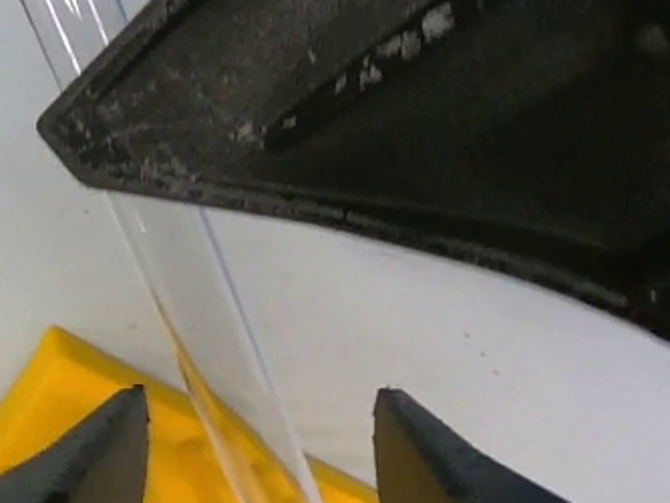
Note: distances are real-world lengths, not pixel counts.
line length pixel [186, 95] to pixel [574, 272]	5.7 cm
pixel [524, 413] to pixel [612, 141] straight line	33.5 cm
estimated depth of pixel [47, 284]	27.9 cm
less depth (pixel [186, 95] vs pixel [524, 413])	Pixel [186, 95]
